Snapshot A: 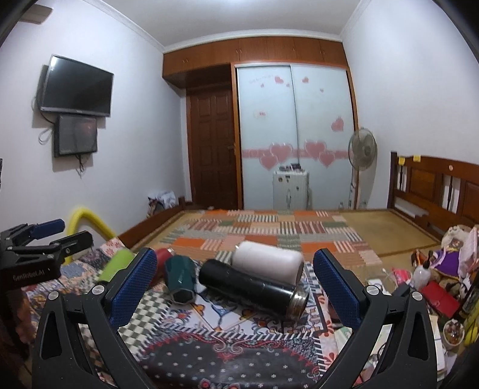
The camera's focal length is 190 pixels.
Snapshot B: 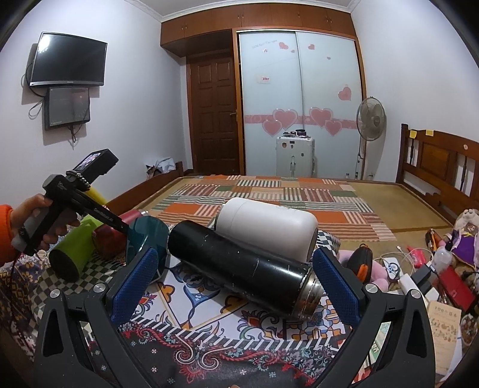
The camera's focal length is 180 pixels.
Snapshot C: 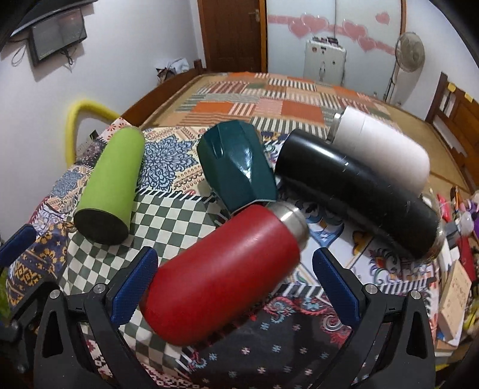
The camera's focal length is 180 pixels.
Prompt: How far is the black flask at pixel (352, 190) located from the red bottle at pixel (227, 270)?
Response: 0.124 m

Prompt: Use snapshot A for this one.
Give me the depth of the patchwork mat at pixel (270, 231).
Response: 1.099 m

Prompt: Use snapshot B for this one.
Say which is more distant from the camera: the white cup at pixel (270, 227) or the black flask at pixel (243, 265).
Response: the white cup

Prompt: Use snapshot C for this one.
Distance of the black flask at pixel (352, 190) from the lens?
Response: 0.139 m

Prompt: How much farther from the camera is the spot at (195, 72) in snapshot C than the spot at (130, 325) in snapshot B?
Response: 0.915 m

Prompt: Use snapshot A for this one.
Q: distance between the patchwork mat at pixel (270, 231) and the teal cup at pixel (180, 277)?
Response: 0.848 m

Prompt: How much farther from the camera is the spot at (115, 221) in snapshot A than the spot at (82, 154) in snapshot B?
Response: 0.405 m

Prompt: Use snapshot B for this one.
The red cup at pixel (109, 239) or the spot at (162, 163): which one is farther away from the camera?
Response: the spot at (162, 163)

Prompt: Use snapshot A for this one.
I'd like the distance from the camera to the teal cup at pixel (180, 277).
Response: 0.304 m

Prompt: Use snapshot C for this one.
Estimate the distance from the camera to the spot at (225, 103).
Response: 0.754 m

